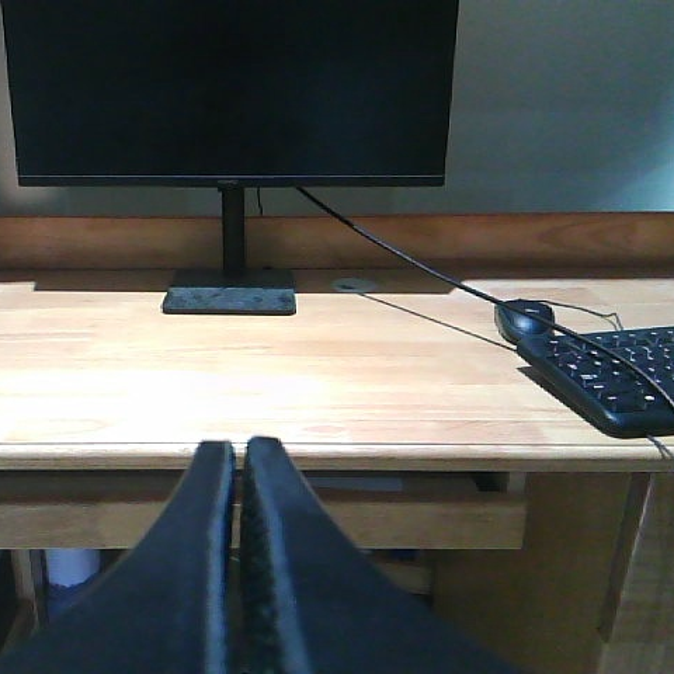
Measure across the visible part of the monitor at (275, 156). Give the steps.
Real size ≈ 51.8 cm
Endpoints: (17, 156), (444, 156)
Size in the image = 444 - 17 = 427 px
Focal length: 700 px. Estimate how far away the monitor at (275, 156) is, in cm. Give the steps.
Depth = focal length · real size / size in the image = 700 · 51.8 / 427 = 84.9 cm
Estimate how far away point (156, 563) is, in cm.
8.2
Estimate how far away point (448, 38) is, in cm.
79.8
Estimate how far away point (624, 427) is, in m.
0.579
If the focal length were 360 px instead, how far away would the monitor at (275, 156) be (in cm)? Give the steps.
Depth = focal length · real size / size in the image = 360 · 51.8 / 427 = 43.7 cm
